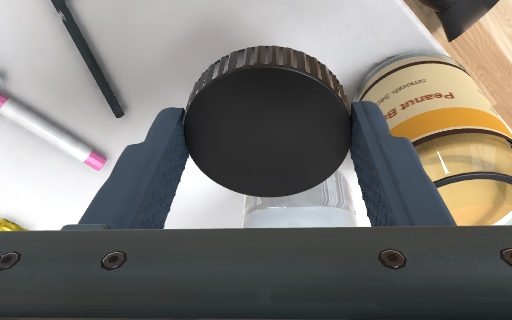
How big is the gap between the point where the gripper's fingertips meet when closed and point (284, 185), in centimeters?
2.7

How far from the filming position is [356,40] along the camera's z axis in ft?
0.813

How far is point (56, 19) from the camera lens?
0.812 feet

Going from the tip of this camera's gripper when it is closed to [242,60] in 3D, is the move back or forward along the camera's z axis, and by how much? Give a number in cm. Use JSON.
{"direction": "back", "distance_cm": 2.3}

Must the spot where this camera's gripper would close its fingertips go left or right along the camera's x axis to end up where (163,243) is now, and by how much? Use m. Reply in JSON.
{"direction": "left", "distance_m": 0.023}

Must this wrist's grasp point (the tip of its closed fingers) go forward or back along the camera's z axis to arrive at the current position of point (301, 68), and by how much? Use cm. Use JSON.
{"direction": "back", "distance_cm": 2.8}

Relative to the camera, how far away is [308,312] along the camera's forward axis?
62 millimetres

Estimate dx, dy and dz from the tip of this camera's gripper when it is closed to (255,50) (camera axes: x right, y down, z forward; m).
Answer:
(-0.005, -0.026, -0.020)

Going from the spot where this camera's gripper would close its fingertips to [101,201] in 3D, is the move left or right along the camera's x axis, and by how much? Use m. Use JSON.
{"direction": "left", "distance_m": 0.047}

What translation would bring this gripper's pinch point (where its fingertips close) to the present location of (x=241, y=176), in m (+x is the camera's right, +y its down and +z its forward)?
(-0.011, 0.021, 0.006)

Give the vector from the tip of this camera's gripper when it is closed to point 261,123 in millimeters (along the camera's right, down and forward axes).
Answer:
(-3, 0, -13)

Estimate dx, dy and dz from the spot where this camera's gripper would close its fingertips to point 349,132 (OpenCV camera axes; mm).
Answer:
(31, 4, -12)

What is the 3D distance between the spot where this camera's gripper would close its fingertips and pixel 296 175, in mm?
24

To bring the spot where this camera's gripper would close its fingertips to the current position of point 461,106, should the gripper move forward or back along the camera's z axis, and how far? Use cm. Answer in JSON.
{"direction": "forward", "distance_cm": 3.7}

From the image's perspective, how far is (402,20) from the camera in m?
0.238

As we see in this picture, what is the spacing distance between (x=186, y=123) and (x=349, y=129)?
6.2cm

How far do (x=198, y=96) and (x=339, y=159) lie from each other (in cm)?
6.1

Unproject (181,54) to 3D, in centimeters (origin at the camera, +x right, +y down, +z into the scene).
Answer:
(-4.9, -6.9, 26.0)

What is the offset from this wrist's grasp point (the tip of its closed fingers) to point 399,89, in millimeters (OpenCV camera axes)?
(77, -26, 62)

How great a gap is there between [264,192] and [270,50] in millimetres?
63
